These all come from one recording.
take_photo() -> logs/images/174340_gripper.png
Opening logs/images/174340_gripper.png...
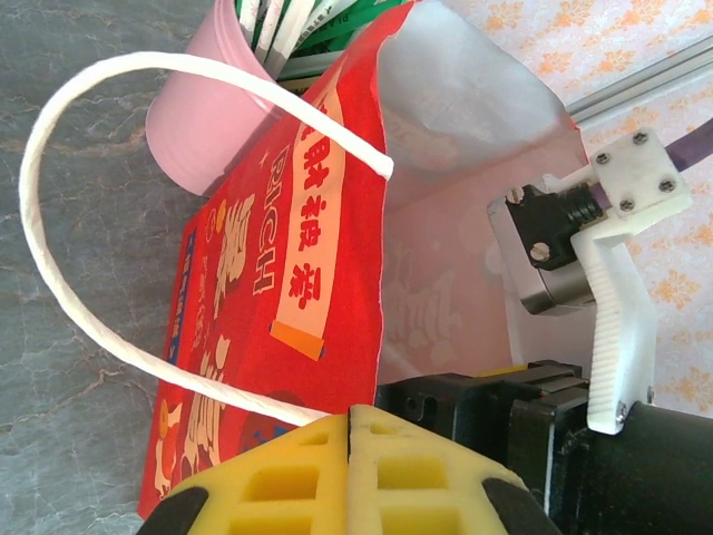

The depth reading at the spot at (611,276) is 0.118 m.
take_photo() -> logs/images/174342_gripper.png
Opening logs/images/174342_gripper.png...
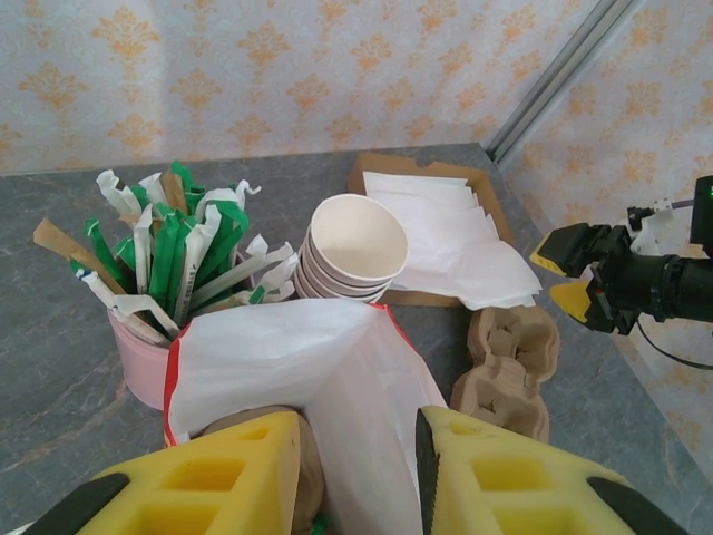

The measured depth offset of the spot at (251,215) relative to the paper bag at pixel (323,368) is 0.261 m.
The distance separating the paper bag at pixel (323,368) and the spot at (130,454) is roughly 0.218 m.
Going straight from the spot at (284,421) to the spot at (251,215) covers 0.504 m.
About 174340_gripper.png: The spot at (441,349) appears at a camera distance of 0.259 m.
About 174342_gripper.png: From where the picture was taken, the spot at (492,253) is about 0.591 m away.
